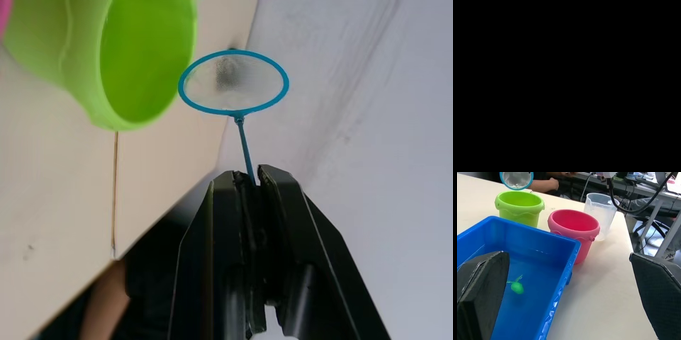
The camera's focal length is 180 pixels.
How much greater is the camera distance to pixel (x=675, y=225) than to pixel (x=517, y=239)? With pixel (x=517, y=239) set to zero depth, pixel (x=675, y=225) sits at 81.6 centimeters.
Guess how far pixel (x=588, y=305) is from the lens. In camera coordinates, pixel (x=588, y=305) has a depth of 29.7 centimeters.
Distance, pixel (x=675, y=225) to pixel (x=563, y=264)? Straight-line distance, pixel (x=675, y=225) to pixel (x=563, y=264): 109.0 centimeters.
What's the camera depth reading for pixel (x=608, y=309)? Seen from the camera, pixel (x=608, y=309) lies at a depth of 29.9 centimeters.
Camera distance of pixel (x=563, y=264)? The camera depth at pixel (x=563, y=264) is 34.0 centimeters.
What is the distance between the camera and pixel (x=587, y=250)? The estimated depth of pixel (x=587, y=250) from the camera is 36.8 centimeters.
